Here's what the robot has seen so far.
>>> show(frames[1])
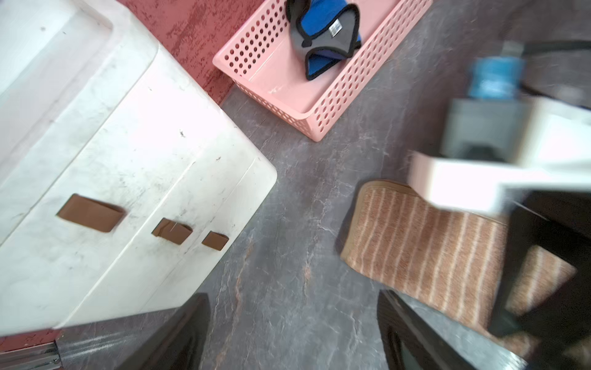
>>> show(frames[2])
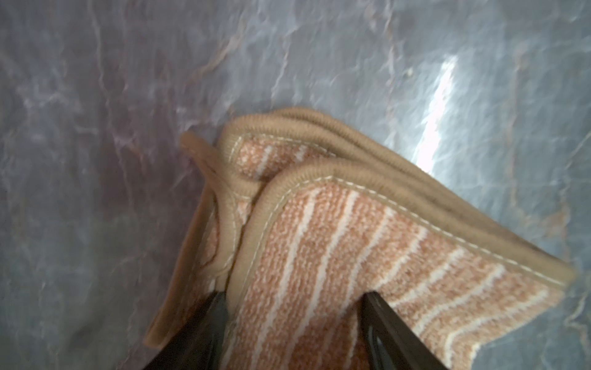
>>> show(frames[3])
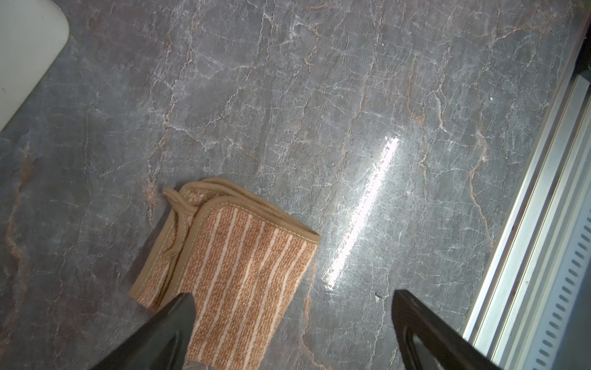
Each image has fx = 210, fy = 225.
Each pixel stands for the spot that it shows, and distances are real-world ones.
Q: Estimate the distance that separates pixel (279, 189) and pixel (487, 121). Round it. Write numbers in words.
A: Ten inches.
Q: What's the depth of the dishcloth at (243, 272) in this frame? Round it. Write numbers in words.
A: Seven inches.
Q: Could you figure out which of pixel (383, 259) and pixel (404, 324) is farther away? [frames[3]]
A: Pixel (383, 259).
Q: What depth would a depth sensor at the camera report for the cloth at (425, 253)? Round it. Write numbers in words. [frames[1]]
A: Ten inches.
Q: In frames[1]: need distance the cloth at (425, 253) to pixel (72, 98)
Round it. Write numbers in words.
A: Fourteen inches.
